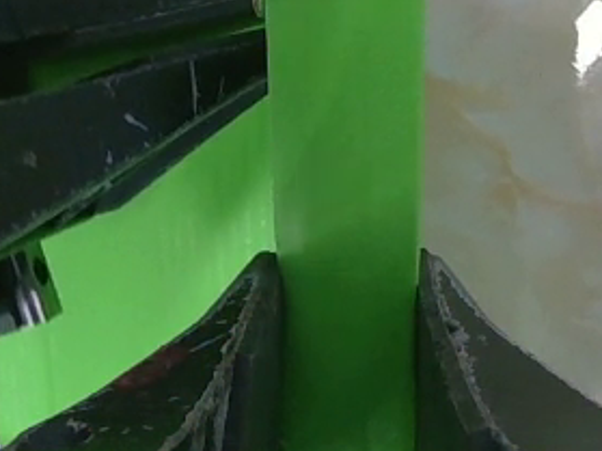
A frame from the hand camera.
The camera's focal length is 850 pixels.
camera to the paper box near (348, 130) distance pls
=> 0.121 m
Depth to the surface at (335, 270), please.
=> 0.126 m
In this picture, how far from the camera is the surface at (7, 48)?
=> 0.122 m
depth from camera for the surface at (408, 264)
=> 0.125 m
